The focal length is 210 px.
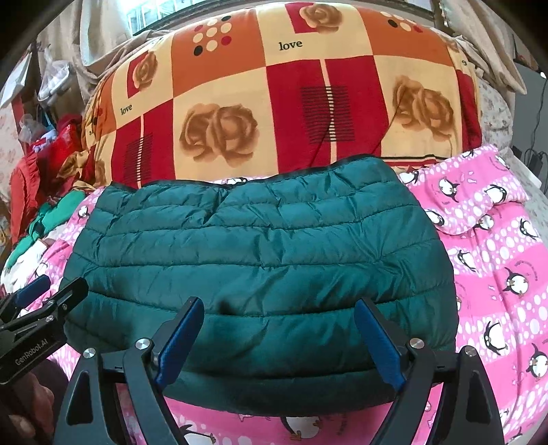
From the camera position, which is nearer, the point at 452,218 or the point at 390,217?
the point at 390,217

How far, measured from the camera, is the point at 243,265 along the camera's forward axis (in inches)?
6.32

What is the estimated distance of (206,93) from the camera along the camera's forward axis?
40.3 centimetres

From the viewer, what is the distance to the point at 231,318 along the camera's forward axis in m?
0.130

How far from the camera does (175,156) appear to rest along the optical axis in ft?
1.513

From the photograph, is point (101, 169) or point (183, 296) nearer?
point (183, 296)

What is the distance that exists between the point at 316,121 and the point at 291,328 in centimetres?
42.2

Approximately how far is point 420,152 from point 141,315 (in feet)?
1.848

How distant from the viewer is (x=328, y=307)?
0.136 metres

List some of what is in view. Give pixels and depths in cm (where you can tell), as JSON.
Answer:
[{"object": "pink penguin-print blanket", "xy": [496, 259]}, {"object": "dark green quilted puffer jacket", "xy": [267, 253], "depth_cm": 16.9}, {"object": "plug", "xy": [534, 160]}]

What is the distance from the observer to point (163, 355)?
6.1 cm

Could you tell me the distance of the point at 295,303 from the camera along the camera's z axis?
138 mm

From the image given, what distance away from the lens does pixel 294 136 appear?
0.413m

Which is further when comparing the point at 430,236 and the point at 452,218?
the point at 452,218

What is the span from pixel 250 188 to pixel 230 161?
248 mm

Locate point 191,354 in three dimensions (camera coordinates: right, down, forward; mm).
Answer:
(-55, 75, 116)

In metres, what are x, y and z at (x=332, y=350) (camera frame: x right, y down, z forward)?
(0.035, 0.067, 0.113)

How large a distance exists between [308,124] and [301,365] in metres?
0.439
